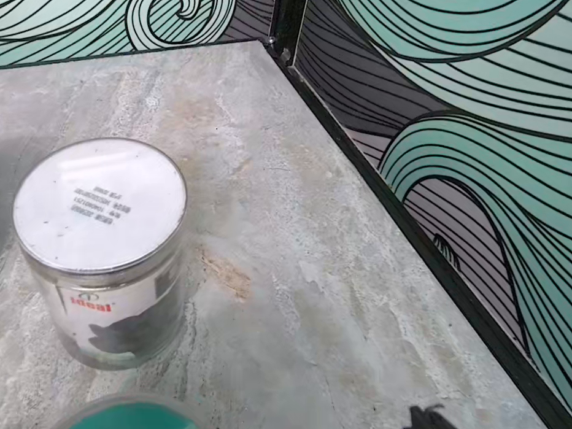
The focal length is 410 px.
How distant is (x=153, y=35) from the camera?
506 mm

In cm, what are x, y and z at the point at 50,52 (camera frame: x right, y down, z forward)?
(-29.1, -18.8, 45.7)

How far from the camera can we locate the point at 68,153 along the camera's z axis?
0.205 m

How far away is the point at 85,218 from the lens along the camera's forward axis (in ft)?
0.598

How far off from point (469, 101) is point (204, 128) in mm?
225

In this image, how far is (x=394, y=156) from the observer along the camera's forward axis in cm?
42.0

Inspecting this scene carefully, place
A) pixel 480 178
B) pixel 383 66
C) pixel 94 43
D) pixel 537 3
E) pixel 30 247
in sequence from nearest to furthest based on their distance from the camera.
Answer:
pixel 30 247, pixel 537 3, pixel 480 178, pixel 383 66, pixel 94 43

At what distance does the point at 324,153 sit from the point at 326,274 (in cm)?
14.1

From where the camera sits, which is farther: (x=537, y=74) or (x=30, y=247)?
(x=537, y=74)

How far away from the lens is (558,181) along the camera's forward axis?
310 millimetres

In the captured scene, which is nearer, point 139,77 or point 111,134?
point 111,134

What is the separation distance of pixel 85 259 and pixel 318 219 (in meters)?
0.223

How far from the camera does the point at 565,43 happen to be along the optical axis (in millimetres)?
291

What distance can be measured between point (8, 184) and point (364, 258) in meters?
0.294

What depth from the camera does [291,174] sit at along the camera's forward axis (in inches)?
15.47

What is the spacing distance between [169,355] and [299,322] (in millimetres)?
90

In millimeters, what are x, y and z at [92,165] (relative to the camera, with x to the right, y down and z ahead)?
(-103, -25, 204)

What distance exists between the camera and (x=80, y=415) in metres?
0.146

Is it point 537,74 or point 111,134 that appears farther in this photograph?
point 111,134

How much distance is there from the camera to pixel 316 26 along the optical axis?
0.493 metres

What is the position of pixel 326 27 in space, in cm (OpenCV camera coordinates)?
(4.1, -19.5, 47.7)

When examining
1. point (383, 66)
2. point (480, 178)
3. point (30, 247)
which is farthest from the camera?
point (383, 66)

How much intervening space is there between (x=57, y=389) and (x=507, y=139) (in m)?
0.337
